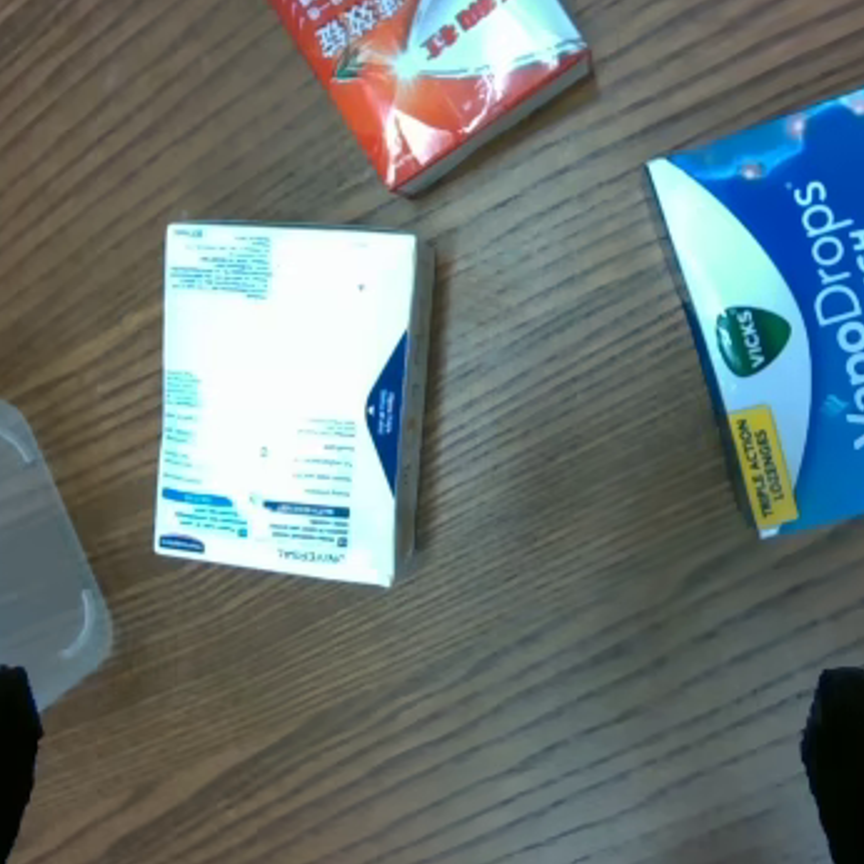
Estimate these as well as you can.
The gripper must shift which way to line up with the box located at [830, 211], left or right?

right

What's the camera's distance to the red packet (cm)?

23 cm

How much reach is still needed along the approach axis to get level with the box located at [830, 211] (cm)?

15 cm

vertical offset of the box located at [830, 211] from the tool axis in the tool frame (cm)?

up 3 cm

